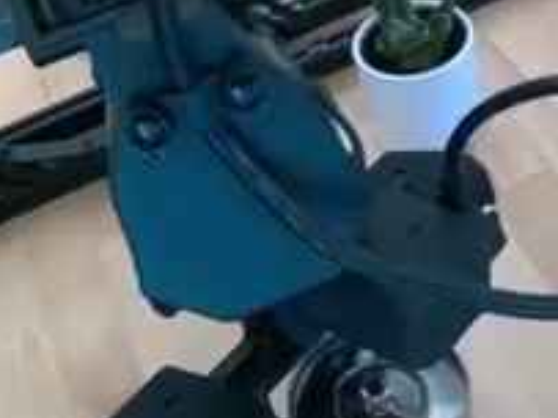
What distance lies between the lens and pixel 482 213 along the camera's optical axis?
29.7cm

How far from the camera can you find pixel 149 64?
0.219 metres

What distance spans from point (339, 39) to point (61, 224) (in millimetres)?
239

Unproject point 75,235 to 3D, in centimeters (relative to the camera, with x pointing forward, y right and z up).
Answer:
(63.0, -13.6, -2.0)

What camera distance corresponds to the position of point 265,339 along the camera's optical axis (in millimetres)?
322

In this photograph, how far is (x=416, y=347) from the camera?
0.277 meters

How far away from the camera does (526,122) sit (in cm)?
58.9

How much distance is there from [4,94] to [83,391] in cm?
30.4

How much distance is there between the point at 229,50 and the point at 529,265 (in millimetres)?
341

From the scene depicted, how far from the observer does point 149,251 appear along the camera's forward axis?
8.89 inches

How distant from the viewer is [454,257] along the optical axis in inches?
11.25

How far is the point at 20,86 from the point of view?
750 millimetres

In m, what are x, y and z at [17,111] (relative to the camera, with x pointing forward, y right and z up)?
(0.729, -0.199, 0.073)

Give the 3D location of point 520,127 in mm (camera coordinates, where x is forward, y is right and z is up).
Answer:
(587, 162, 54)

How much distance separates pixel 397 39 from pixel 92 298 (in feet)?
0.830

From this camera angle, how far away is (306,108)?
8.74 inches
